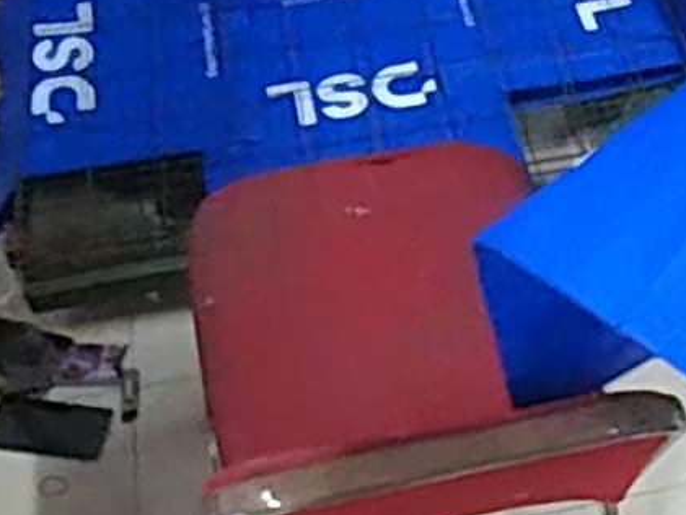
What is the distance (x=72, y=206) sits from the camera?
5.550ft

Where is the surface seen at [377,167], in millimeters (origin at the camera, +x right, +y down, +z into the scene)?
(43, -105, 1286)

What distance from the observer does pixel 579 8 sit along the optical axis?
1770 millimetres

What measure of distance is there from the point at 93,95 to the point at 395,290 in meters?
0.751

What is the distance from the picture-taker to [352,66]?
1773mm

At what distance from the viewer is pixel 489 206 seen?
1.236 metres

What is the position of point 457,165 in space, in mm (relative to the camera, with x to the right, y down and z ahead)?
(132, -106, 1264)

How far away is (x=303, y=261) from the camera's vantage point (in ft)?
4.035

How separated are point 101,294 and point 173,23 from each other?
0.453 metres

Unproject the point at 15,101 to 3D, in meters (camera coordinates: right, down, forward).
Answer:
(-0.497, -0.245, 1.808)

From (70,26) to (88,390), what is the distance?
0.596 meters

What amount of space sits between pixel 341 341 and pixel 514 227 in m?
0.686

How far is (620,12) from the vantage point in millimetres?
1752

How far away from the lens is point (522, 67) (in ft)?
5.612

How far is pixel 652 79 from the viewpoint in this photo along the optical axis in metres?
1.661

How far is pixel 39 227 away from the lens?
1684mm
